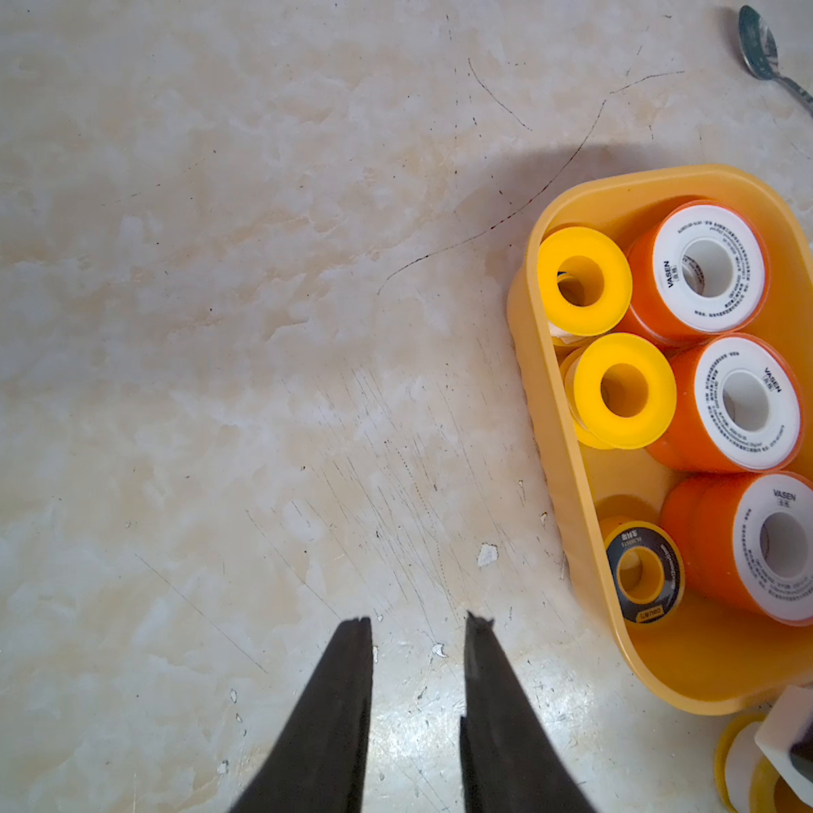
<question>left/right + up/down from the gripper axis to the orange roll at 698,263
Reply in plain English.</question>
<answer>Go 16.5 centimeters right and 3.3 centimeters up.</answer>
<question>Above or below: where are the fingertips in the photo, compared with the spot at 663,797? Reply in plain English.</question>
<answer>The fingertips appear above the spot at 663,797 in the photo.</answer>
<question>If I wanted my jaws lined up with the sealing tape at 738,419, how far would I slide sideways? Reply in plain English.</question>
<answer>18.3 centimeters right, approximately.</answer>
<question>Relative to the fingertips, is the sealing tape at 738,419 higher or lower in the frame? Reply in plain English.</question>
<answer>The sealing tape at 738,419 is higher in the frame.</answer>
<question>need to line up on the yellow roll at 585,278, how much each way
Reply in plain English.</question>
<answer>Shift 10.1 centimeters right and 2.6 centimeters up.</answer>
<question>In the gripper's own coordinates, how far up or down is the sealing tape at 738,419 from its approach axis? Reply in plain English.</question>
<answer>It's 3.8 centimeters down in the gripper's frame.</answer>
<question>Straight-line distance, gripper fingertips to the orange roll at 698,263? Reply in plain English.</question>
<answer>I estimate 25.9 centimeters.</answer>
